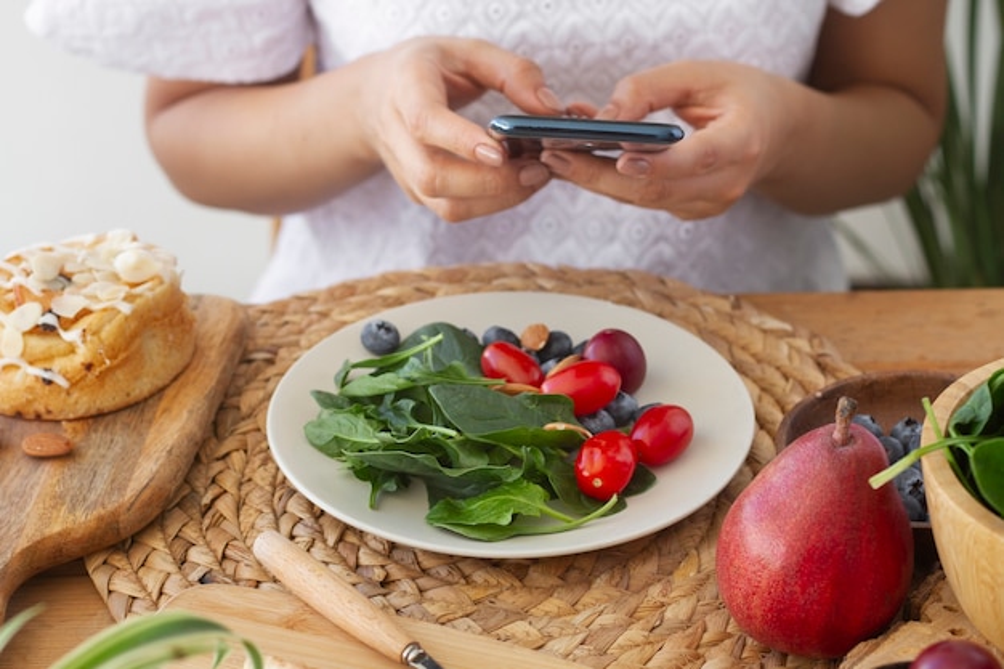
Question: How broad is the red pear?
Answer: 7.1 centimeters.

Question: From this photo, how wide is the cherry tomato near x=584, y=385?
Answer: 2.4 centimeters.

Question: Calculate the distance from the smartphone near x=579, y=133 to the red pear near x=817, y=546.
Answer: 21.9 centimeters.

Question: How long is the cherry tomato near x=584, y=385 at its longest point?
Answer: 3.5 centimeters.

